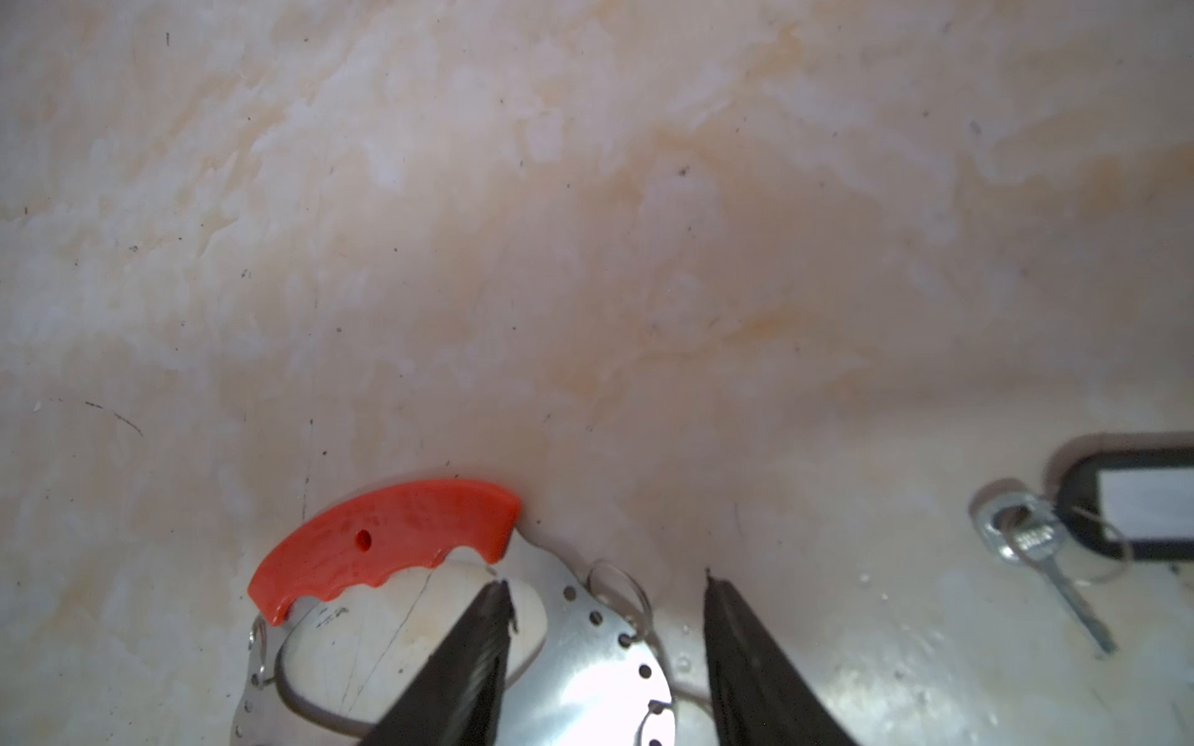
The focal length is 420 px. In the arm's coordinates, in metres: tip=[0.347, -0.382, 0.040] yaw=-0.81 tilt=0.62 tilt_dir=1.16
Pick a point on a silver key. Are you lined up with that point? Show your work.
Silver key: at (1038, 534)
Going straight down, the gripper lands at: (628, 567)
Error right in the picture ≈ 0.096 m
Error up in the picture ≈ 0.015 m
Picture right, in the arm's axes = (cos(yaw), sin(yaw)) = (cos(-0.81), sin(-0.81)) = (0.689, -0.724)
Picture up, in the arm's axes = (-sin(yaw), cos(yaw)) = (0.724, 0.689)
Move = error right × picture right + error up × picture up = 0.096 × (0.689, -0.724) + 0.015 × (0.724, 0.689) = (0.077, -0.059) m
Target = tip + move = (0.347, -0.382) + (0.077, -0.059) = (0.424, -0.441) m
Distance to move = √(0.077² + (-0.059)²) = 0.097 m
Lined up (within 0.02 m)? 0.097 ≥ 0.02, so no
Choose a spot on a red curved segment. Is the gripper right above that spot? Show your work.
Red curved segment: at (395, 529)
Going straight down, the gripper lands at: (628, 567)
Error right in the picture ≈ -0.079 m
Error up in the picture ≈ 0.005 m
Picture right, in the arm's axes = (cos(yaw), sin(yaw)) = (cos(-0.81), sin(-0.81)) = (0.689, -0.724)
Picture up, in the arm's axes = (-sin(yaw), cos(yaw)) = (0.724, 0.689)
Move = error right × picture right + error up × picture up = -0.079 × (0.689, -0.724) + 0.005 × (0.724, 0.689) = (-0.051, 0.061) m
Target = tip + move = (0.347, -0.382) + (-0.051, 0.061) = (0.296, -0.321) m
Distance to move = √((-0.051)² + 0.061²) = 0.080 m
Lined up (within 0.02 m)? 0.080 ≥ 0.02, so no
